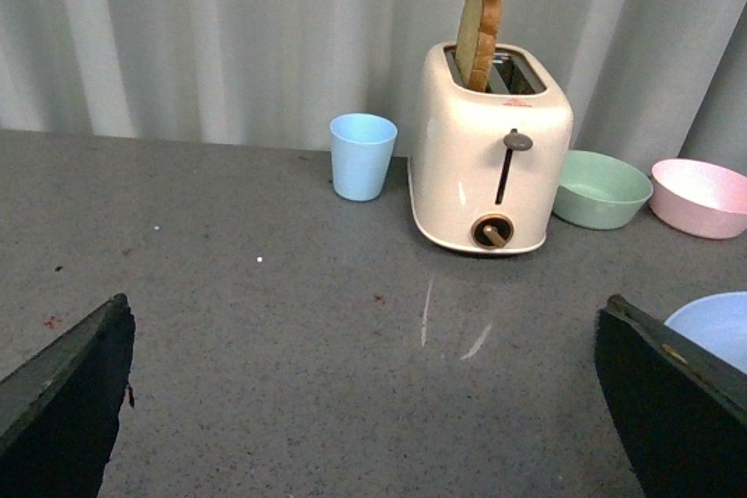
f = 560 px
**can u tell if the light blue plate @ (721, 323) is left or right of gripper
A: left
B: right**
B

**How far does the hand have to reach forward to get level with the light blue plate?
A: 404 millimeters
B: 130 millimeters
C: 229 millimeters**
C

